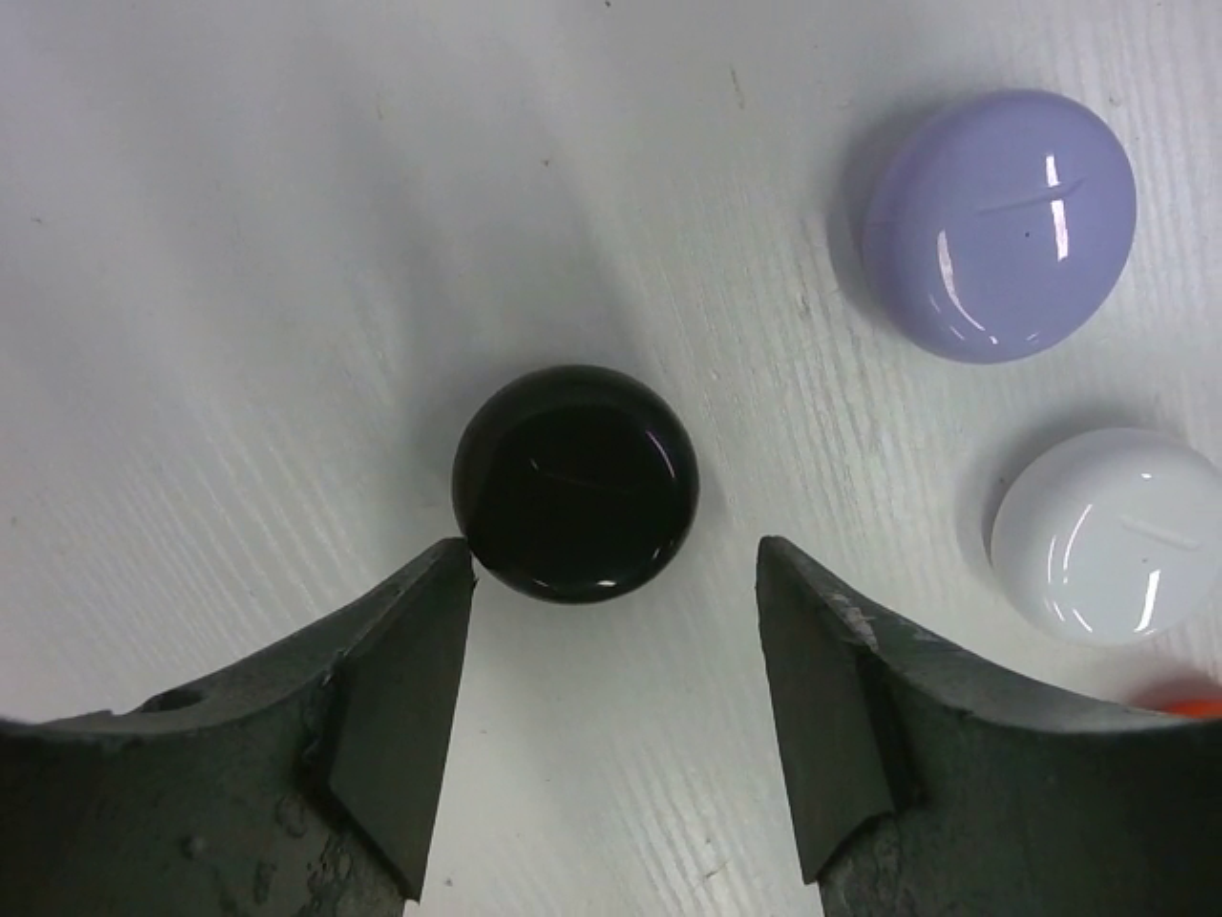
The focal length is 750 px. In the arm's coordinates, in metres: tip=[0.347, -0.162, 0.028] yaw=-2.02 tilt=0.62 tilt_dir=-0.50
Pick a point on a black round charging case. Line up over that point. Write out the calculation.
Black round charging case: pixel (575, 482)
Where the gripper would land: (610, 553)
Offset right in the image ≈ -0.007 m
Offset up in the image ≈ 0.018 m
Image right, in the arm's axes = (cos(yaw), sin(yaw)) = (cos(-2.02), sin(-2.02)) = (-0.434, -0.901)
Image up, in the arm's axes = (-sin(yaw), cos(yaw)) = (0.901, -0.434)
Move = offset right × image right + offset up × image up = -0.007 × (-0.434, -0.901) + 0.018 × (0.901, -0.434) = (0.019, -0.002) m
New position = tip + move = (0.347, -0.162) + (0.019, -0.002) = (0.366, -0.164) m
Distance to move = √(0.019² + (-0.002)²) = 0.019 m
Lined up already (within 0.02 m)? 0.019 < 0.02, so yes
